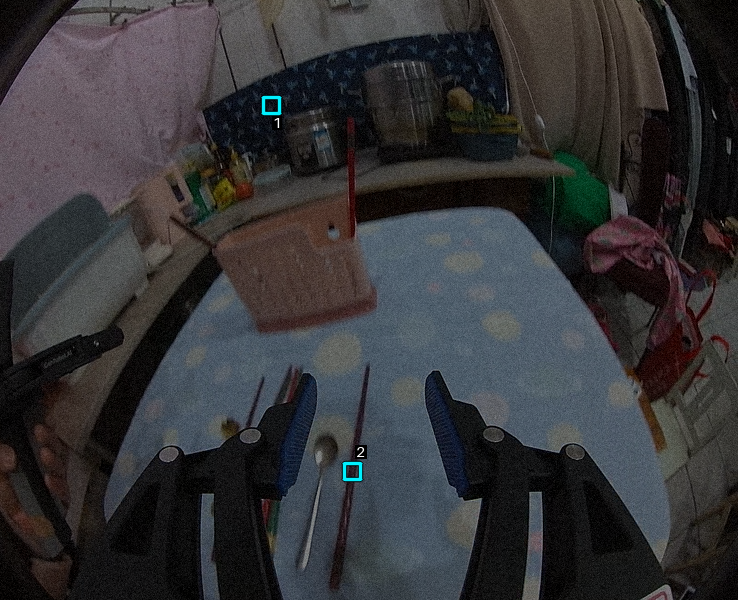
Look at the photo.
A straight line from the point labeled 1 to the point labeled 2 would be 1.43m long.
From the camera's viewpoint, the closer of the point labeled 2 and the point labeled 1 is the point labeled 2.
